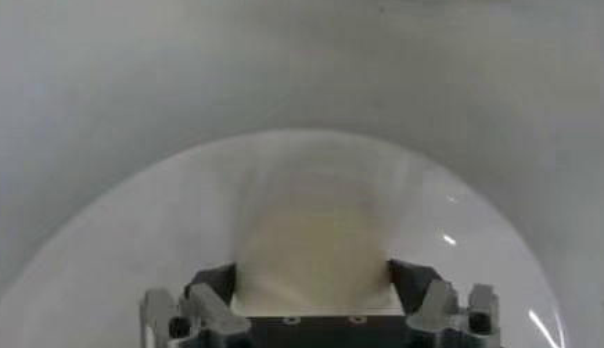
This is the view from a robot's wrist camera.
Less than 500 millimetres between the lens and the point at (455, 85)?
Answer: yes
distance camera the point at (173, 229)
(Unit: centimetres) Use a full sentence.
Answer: The camera sees the point at (173, 229) at a depth of 20.9 centimetres.
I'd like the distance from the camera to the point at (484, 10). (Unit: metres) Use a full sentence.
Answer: The camera sees the point at (484, 10) at a depth of 0.262 metres.
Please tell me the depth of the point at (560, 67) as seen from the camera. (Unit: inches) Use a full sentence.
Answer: The distance between the lens and the point at (560, 67) is 10.8 inches.
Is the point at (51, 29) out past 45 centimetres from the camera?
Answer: no
